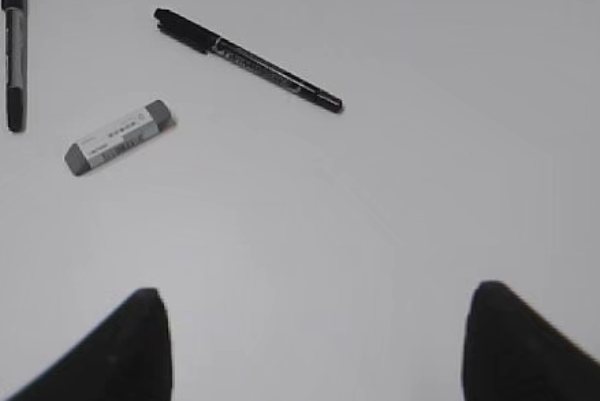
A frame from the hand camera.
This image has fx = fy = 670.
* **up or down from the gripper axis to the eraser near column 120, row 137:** Down
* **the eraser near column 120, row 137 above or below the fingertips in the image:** Above
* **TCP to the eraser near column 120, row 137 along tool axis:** 27.0 cm
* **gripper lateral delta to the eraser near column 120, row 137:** Left: 11.0 cm
